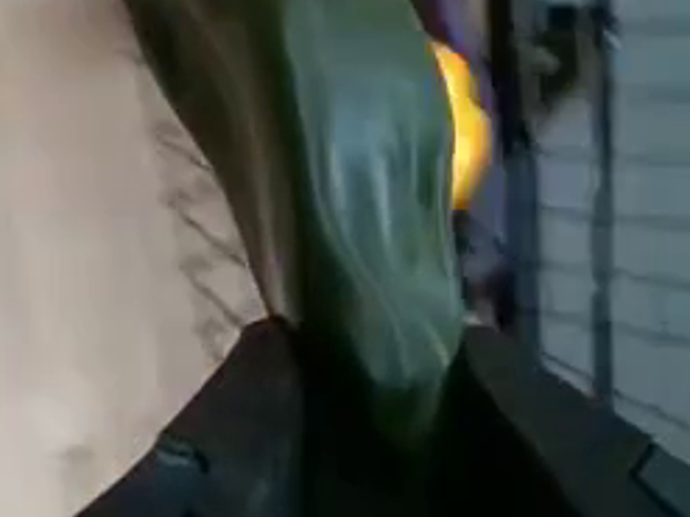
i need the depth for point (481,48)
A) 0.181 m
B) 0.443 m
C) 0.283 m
B
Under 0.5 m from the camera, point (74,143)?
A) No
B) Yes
B
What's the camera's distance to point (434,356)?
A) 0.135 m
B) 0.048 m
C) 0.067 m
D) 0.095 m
D
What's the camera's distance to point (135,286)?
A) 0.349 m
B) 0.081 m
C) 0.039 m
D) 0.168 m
A
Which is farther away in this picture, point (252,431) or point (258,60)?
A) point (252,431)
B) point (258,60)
B
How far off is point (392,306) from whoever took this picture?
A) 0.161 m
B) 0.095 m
B
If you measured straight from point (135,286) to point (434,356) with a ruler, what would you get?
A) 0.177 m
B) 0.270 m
B
